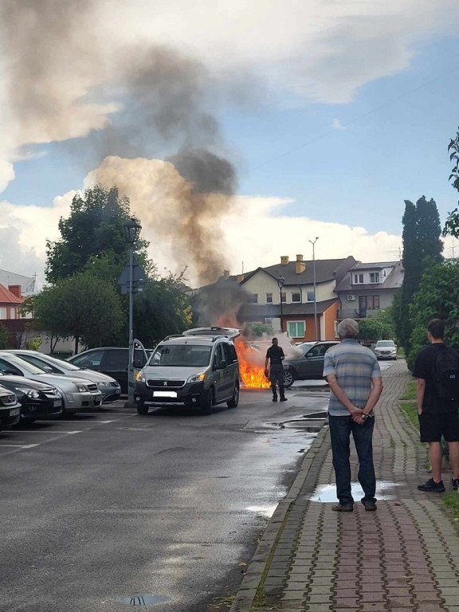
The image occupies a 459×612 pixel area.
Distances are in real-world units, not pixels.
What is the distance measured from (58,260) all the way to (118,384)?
44.7m

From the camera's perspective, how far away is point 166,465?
12.3 metres

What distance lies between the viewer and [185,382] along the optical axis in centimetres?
2120

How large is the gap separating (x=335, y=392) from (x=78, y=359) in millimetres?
19758

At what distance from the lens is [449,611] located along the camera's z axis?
486cm

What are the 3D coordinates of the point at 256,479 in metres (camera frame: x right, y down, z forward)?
(0.33, 2.09, 11.02)

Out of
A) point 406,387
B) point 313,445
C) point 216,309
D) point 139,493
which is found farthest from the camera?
point 216,309

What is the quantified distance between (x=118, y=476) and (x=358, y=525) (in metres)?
4.51

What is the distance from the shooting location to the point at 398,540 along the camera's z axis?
22.4ft

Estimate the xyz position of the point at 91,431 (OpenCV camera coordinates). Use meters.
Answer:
(-2.62, 2.38, 17.31)

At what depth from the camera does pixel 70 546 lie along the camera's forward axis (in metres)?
7.27

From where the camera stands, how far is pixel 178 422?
1950cm

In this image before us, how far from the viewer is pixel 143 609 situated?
17.9 feet

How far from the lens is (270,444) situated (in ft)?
49.4

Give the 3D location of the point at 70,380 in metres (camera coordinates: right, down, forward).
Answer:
(-3.51, 1.64, 20.12)

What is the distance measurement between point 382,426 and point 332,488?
23.9ft

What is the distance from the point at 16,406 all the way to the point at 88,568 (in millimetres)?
9849

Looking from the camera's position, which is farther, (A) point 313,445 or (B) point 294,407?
(B) point 294,407

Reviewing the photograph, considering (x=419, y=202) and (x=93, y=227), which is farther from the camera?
(x=93, y=227)

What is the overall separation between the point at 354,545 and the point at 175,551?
1.38 m

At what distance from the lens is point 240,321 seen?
44.6 meters

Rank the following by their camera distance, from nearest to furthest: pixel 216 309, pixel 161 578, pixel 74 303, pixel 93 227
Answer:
pixel 161 578 < pixel 74 303 < pixel 216 309 < pixel 93 227

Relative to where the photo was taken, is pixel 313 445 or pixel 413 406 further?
pixel 413 406
